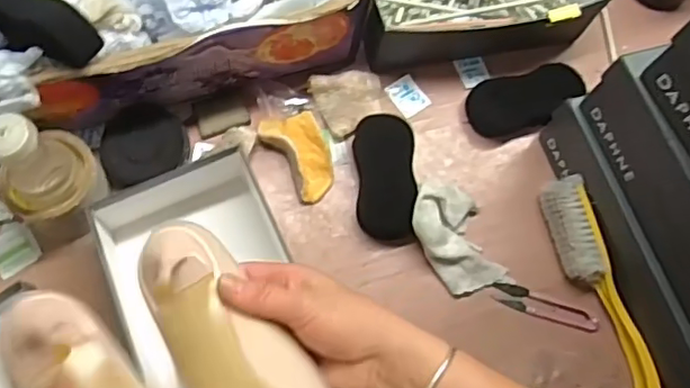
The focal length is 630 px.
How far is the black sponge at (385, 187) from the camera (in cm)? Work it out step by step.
Edges: (381, 114), (389, 245)
Actual size ~ 13.9 cm
Size in the image = sqrt((389 - 381)**2 + (245 - 114)**2) = 131 px
Distance = focal length * actual size / size in the image = 630 * 13.9 / 131 = 66.8 cm
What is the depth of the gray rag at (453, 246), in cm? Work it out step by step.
Edges: (426, 184), (481, 290)
Actual size ~ 12.1 cm
Size in the image = sqrt((481 - 426)**2 + (290 - 184)**2) = 119 px
Distance = focal length * actual size / size in the image = 630 * 12.1 / 119 = 64.1 cm
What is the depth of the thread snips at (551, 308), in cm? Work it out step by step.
Edges: (490, 287), (599, 329)
Actual size ~ 11.5 cm
Size in the image = sqrt((599 - 490)**2 + (329 - 287)**2) = 117 px
Distance = focal length * actual size / size in the image = 630 * 11.5 / 117 = 61.9 cm
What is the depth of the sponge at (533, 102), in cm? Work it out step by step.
Edges: (467, 120), (585, 86)
Actual size ~ 13.9 cm
Size in the image = sqrt((585 - 467)**2 + (120 - 86)**2) = 123 px
Distance = focal length * actual size / size in the image = 630 * 13.9 / 123 = 71.2 cm
